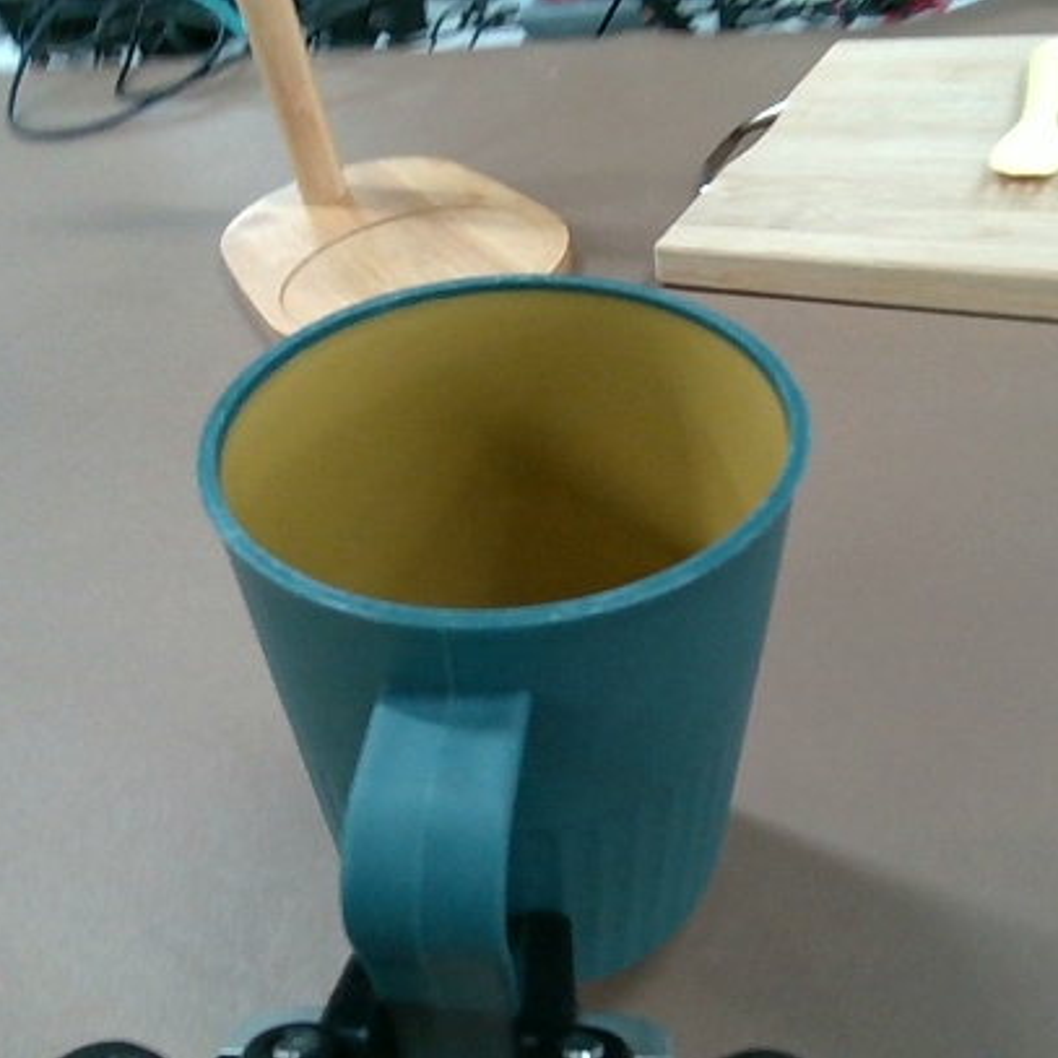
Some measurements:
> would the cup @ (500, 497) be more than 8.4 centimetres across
No.
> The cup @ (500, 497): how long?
10.9 centimetres.
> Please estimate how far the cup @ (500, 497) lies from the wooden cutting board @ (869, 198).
29.8 centimetres.
